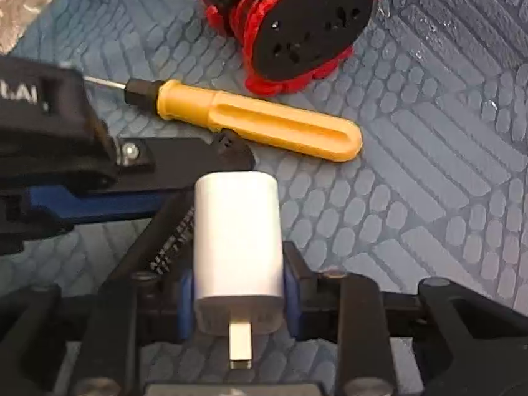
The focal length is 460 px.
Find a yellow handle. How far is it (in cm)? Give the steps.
Position in the image: (273, 124)
Edge pixels: (157, 97), (361, 145)
Apparent size = √((361 - 157)² + (145 - 97)²) = 210 px
True size ≈ 9.7 cm
Distance from the camera = focal length × true size / apparent size = 460 × 9.7 / 210 = 21.2 cm
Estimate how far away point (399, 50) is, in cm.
23.8
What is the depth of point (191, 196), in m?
0.145
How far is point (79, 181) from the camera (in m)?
0.122
